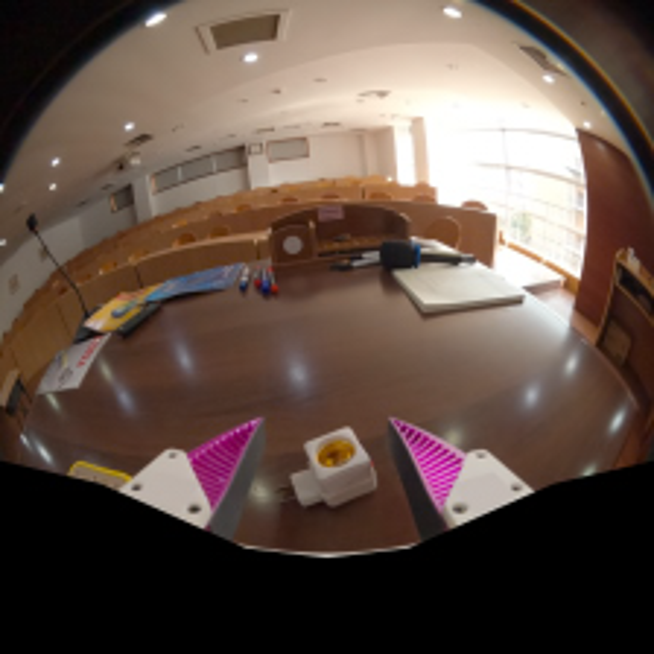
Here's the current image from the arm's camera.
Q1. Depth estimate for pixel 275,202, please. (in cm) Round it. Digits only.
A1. 403

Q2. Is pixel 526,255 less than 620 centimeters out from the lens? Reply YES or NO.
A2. YES

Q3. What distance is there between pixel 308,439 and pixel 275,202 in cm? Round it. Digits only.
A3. 450

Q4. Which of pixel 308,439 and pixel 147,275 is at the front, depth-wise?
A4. pixel 308,439

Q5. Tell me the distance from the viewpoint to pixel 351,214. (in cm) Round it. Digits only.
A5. 73

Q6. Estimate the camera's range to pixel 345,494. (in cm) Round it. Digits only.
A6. 16

